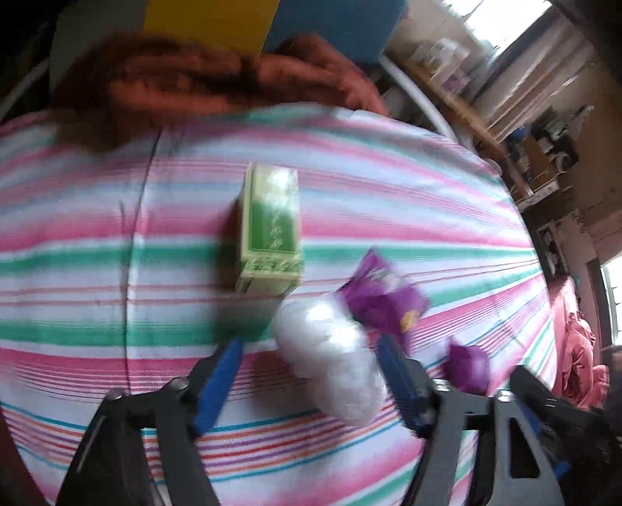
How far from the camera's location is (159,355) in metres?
0.104

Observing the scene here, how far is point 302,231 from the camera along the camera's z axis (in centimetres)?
16.8

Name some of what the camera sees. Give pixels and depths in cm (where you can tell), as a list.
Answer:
- striped cloth (97, 253)
- green box (272, 230): 12.5 cm
- rust-brown blanket (187, 82)
- purple packet (383, 298): 13.9 cm

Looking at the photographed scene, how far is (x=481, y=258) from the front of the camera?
26.1 centimetres

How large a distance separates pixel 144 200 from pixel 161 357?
0.102 metres

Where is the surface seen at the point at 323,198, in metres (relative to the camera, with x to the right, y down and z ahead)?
(0.011, -0.060, 0.187)

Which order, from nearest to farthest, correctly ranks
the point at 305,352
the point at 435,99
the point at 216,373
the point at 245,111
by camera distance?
the point at 216,373 → the point at 305,352 → the point at 245,111 → the point at 435,99

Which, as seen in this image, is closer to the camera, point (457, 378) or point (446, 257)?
point (457, 378)

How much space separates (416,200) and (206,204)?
0.212 metres

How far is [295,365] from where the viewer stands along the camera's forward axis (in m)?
0.110

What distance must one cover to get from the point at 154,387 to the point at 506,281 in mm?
431

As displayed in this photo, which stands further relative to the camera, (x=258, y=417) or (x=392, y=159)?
(x=392, y=159)

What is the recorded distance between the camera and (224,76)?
154mm

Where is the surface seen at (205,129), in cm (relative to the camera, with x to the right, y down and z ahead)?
(-9.0, -12.3, 16.5)

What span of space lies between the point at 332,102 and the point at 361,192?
0.115 meters

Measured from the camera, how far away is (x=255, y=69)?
0.521 feet

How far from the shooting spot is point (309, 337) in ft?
0.341

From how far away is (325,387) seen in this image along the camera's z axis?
10.3 cm
